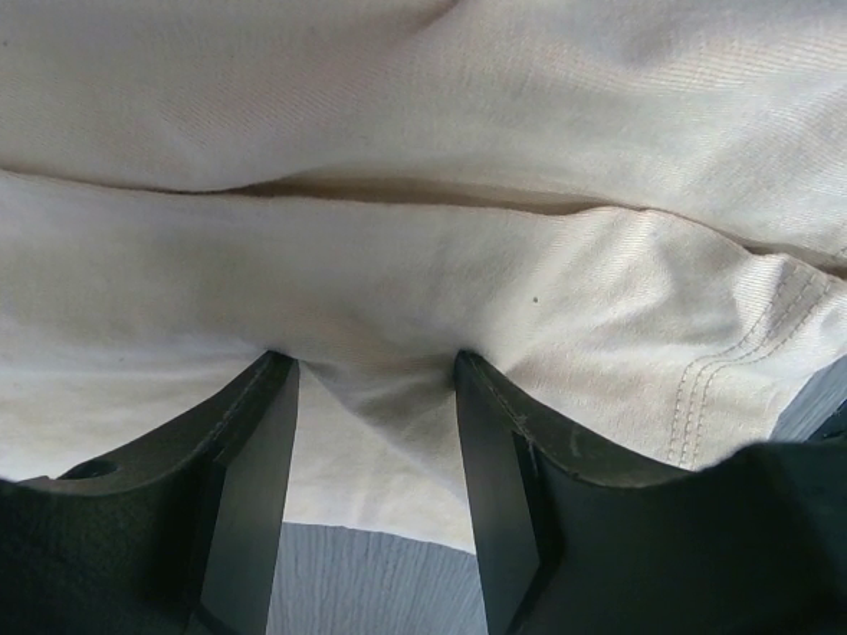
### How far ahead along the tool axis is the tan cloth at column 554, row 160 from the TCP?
0.4 in

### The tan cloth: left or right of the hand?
Right

